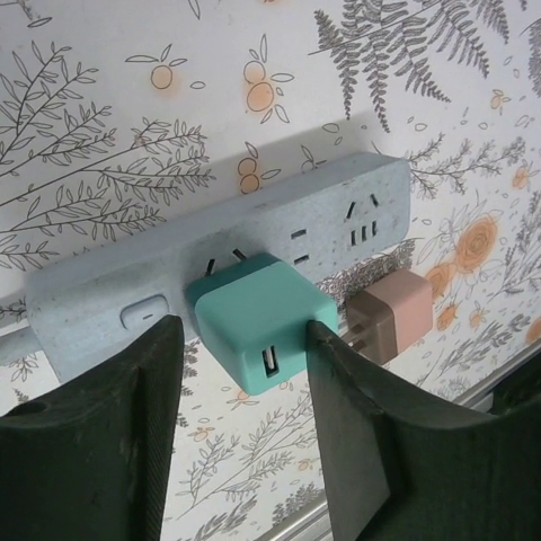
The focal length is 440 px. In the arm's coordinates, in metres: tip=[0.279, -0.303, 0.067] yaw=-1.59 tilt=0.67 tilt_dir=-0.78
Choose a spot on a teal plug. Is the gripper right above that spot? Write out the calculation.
Teal plug: pixel (257, 310)
Spot straight below the gripper: (242, 327)
Error right in the image ≈ 0.005 m
Error up in the image ≈ 0.005 m
Image right, in the arm's axes = (cos(yaw), sin(yaw)) = (cos(-1.59), sin(-1.59)) = (-0.019, -1.000)
Image up, in the arm's axes = (-sin(yaw), cos(yaw)) = (1.000, -0.019)
Move = error right × image right + error up × image up = 0.005 × (-0.019, -1.000) + 0.005 × (1.000, -0.019) = (0.005, -0.005) m
Target = tip + move = (0.279, -0.303) + (0.005, -0.005) = (0.284, -0.308) m
Length of the move = √(0.005² + (-0.005)²) = 0.007 m
Lined up (within 0.02 m)? 0.007 < 0.02, so yes
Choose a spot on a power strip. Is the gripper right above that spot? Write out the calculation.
Power strip: pixel (97, 304)
Spot straight below the gripper: (242, 327)
Error right in the image ≈ -0.041 m
Error up in the image ≈ 0.003 m
Image right, in the arm's axes = (cos(yaw), sin(yaw)) = (cos(-1.59), sin(-1.59)) = (-0.019, -1.000)
Image up, in the arm's axes = (-sin(yaw), cos(yaw)) = (1.000, -0.019)
Move = error right × image right + error up × image up = -0.041 × (-0.019, -1.000) + 0.003 × (1.000, -0.019) = (0.004, 0.041) m
Target = tip + move = (0.279, -0.303) + (0.004, 0.041) = (0.283, -0.262) m
Length of the move = √(0.004² + 0.041²) = 0.041 m
Lined up (within 0.02 m)? 0.041 ≥ 0.02, so no
